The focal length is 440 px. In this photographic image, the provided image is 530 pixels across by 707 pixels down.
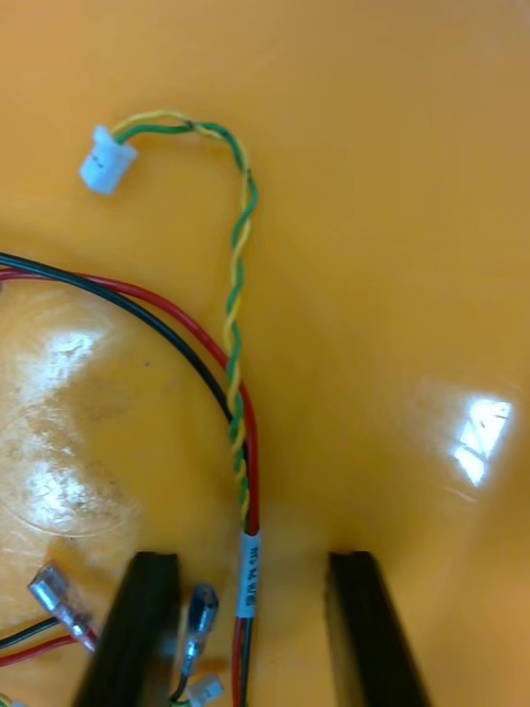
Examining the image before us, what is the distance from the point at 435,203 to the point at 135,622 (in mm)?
93

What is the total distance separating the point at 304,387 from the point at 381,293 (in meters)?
0.023

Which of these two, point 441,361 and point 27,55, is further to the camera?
point 441,361

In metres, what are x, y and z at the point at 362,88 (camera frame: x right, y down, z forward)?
(0.017, -0.041, 0.067)

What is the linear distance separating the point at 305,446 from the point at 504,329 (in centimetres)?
4.5

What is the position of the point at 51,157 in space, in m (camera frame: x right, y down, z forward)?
(-0.032, -0.031, 0.068)

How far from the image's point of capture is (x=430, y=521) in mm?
99

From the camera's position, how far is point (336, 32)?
65mm

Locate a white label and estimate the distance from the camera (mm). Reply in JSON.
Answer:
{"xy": [251, 569], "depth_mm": 95}

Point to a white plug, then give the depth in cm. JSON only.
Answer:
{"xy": [107, 160], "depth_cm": 6.5}

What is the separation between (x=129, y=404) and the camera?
0.084 meters

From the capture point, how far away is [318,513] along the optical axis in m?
0.096

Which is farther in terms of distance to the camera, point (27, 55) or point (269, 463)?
point (269, 463)

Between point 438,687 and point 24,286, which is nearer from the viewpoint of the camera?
point 24,286

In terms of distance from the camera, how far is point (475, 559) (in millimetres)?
104

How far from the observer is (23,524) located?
0.093 m

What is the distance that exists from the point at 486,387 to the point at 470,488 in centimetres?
2.5

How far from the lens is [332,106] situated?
0.224 feet

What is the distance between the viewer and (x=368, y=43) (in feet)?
0.215
